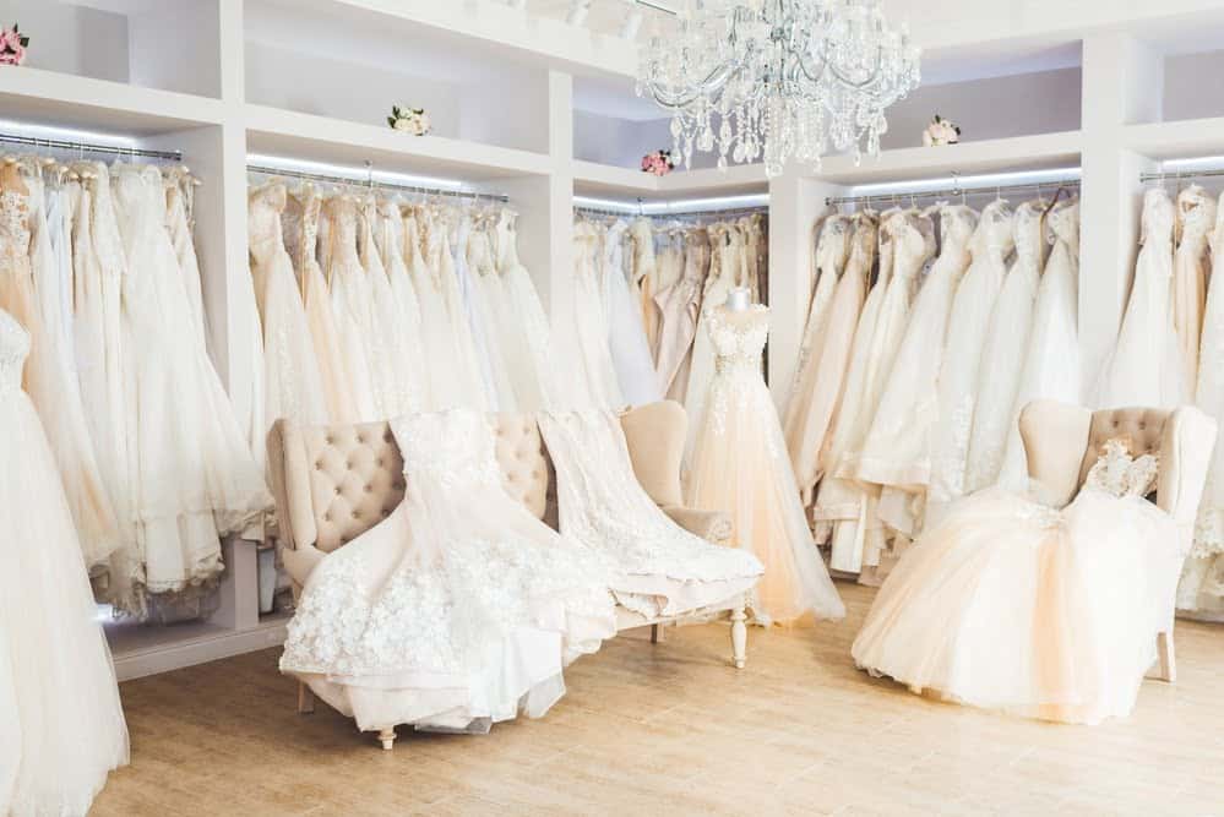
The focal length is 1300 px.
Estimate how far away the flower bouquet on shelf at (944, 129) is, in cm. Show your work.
Endpoints: (922, 132), (961, 132)
True span ≈ 18.7 cm
Apparent span = 961 − 922 = 39 px
Distance from the camera = focal length × true span ÷ apparent span = 1300 × 18.7 ÷ 39 = 623.3 cm
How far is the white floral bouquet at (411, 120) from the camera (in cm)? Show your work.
Endpoints: (386, 117), (431, 126)
True span ≈ 20.6 cm
Apparent span = √((431 − 386)² + (126 − 117)²) = 46 px
Distance from the camera = focal length × true span ÷ apparent span = 1300 × 20.6 ÷ 46 = 582.2 cm
